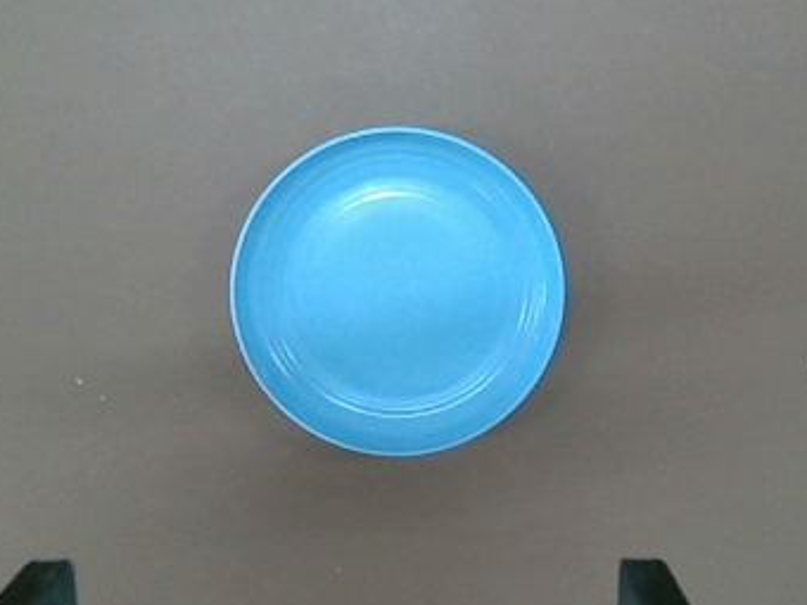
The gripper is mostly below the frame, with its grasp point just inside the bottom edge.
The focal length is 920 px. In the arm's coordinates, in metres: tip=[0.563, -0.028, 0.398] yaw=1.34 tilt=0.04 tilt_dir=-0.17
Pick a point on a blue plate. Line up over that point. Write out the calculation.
Blue plate: pixel (397, 271)
Spot straight below the gripper: (390, 249)
Error right in the image ≈ 0.004 m
Error up in the image ≈ -0.013 m
Image right, in the arm's axes = (cos(yaw), sin(yaw)) = (cos(1.34), sin(1.34)) = (0.229, 0.973)
Image up, in the arm's axes = (-sin(yaw), cos(yaw)) = (-0.973, 0.229)
Move = error right · image right + error up · image up = 0.004 · (0.229, 0.973) + (-0.013) · (-0.973, 0.229) = (0.014, 0.001) m
Target = tip + move = (0.563, -0.028) + (0.014, 0.001) = (0.577, -0.027) m
Length of the move = √(0.014² + 0.001²) = 0.014 m
Lined up before moving (within 0.02 m)? 0.014 < 0.02, so yes
